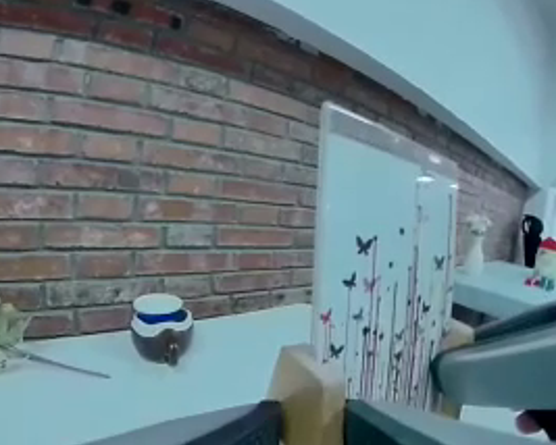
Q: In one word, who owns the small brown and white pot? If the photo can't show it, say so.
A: Unknown
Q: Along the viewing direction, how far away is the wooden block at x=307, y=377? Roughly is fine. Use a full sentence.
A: The distance from the camera to the wooden block at x=307, y=377 is 0.10 m.
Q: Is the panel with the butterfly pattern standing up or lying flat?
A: Standing upright
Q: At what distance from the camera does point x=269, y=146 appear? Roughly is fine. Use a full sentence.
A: From where the picture was taken, point x=269, y=146 is about 0.80 m away.
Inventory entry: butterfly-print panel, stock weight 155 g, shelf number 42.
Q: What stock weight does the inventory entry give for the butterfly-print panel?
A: The entry gives a stock weight of 155 g.
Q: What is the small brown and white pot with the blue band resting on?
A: It is resting on a white surface in front of the brick wall.
